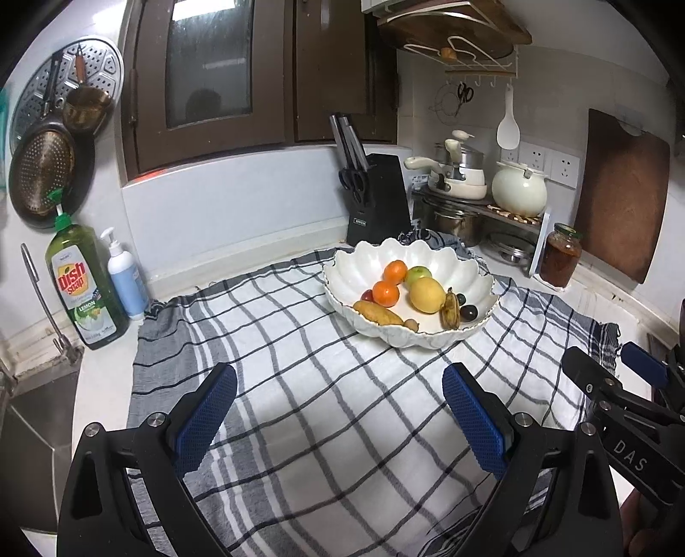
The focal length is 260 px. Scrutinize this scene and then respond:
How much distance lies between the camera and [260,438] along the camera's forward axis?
0.244m

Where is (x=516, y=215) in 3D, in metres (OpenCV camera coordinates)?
(0.443, -0.190, 0.532)

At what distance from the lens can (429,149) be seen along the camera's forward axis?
0.728 m

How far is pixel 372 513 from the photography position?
177mm

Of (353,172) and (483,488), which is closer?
(483,488)

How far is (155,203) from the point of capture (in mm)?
403

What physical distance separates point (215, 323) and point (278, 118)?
17.61 inches

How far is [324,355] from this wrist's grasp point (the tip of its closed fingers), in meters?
0.232

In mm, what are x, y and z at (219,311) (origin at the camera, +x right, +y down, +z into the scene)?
(-216, 36, 440)

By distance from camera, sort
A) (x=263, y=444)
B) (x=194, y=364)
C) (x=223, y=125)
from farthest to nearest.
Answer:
(x=223, y=125), (x=194, y=364), (x=263, y=444)

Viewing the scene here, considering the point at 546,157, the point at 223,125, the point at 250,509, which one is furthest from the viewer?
the point at 546,157

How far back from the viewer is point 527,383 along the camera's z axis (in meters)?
0.284

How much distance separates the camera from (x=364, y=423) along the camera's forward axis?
0.869 ft

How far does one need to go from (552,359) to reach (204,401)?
45.9cm

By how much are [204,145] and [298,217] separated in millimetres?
286

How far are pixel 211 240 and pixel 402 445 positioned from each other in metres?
0.517

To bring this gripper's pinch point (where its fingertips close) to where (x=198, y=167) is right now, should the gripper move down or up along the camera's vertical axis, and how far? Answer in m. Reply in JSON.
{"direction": "up", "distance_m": 0.279}

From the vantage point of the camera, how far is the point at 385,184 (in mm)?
564

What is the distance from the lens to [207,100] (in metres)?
0.396

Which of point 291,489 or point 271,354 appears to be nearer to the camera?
point 291,489

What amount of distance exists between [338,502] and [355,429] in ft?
0.288

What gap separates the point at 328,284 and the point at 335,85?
1.859 feet

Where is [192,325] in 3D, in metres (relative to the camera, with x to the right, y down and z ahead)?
(-0.255, 0.060, 0.405)

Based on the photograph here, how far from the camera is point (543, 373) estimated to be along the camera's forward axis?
293 millimetres

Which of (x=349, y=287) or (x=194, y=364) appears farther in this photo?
(x=349, y=287)

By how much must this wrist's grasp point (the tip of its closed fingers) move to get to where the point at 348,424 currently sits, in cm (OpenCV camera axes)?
(1.0, 11.2, 13.4)

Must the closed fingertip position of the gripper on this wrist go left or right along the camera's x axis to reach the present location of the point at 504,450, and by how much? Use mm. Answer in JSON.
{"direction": "right", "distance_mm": 48}
